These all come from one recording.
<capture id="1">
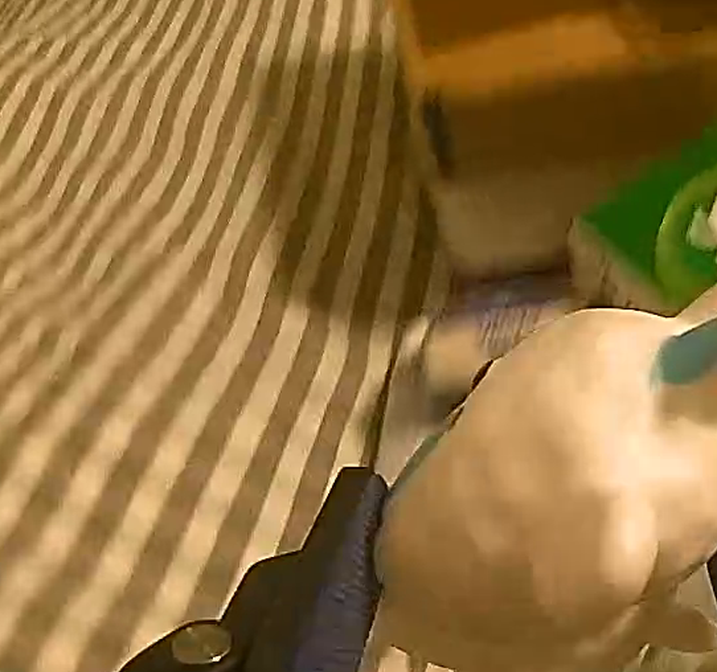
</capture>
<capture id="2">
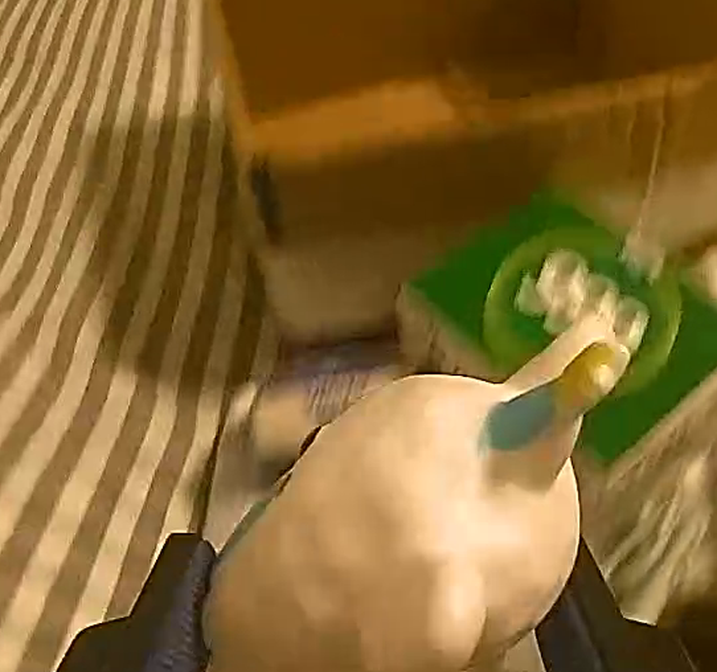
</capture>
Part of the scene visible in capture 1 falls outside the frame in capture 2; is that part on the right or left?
left
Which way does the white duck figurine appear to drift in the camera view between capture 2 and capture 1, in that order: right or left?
right
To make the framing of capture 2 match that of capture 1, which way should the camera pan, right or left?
left
